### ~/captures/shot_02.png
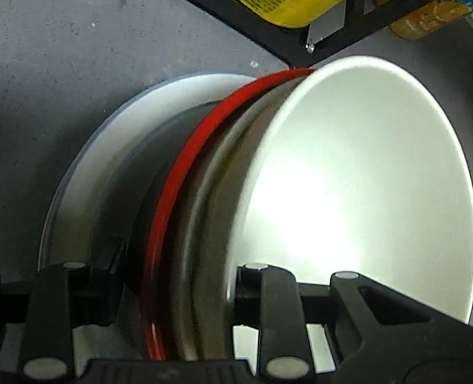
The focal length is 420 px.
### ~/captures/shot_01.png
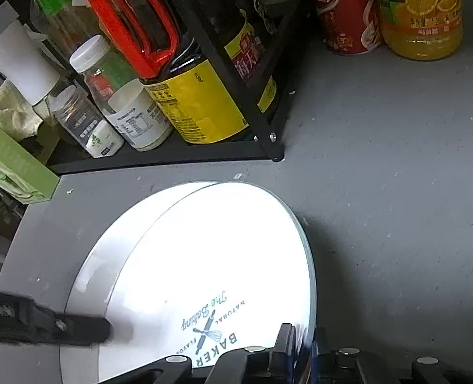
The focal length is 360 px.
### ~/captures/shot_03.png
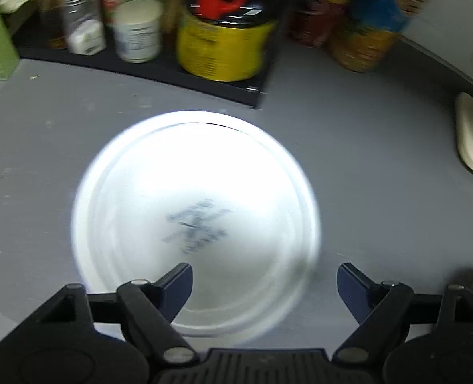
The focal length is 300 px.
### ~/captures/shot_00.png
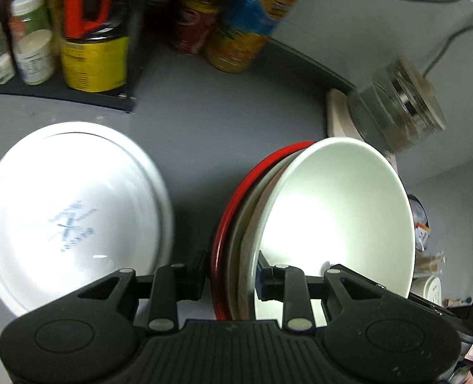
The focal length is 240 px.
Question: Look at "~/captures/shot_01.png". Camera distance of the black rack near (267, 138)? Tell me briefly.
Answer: It's roughly 10.9 in from the lens.

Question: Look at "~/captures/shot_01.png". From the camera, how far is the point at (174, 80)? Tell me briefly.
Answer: 10.1 in.

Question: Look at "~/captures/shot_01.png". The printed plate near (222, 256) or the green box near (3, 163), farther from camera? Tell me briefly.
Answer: the green box

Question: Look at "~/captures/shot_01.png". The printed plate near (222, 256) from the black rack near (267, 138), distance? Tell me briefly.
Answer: Close to 4.5 in.

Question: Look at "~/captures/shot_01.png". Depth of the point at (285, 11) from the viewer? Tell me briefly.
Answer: Roughly 13.2 in from the viewpoint.

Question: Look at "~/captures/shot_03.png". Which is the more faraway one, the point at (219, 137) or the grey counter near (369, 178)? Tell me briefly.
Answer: It's the grey counter near (369, 178).

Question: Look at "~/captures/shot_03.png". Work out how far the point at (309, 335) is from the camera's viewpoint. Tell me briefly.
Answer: Roughly 9.8 in from the viewpoint.

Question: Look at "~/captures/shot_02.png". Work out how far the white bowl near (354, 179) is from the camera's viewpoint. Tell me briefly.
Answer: About 7.7 in from the camera.

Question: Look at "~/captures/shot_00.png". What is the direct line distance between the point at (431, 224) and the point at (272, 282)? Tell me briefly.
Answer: Best guess: 41.9 in.

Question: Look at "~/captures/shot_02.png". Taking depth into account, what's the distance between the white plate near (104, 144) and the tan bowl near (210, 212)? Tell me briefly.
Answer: Close to 3.2 in.

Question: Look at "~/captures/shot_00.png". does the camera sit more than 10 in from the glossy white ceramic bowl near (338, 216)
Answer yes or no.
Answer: no

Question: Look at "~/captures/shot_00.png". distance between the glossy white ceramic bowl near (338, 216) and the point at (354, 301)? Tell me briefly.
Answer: Estimated: 5.1 in.

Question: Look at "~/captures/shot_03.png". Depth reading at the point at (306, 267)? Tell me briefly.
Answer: I'd say 9.2 in.

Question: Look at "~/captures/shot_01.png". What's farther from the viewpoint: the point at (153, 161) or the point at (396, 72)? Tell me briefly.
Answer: I think the point at (153, 161).

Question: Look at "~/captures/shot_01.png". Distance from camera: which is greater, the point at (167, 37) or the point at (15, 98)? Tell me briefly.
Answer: I'd go with the point at (15, 98).

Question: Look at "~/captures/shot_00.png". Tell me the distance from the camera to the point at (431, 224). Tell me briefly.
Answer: About 29.8 in from the camera.

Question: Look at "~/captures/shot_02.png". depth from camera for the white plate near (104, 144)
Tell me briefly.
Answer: The depth is 6.5 in.

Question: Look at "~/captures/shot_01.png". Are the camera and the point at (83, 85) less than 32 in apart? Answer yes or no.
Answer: yes

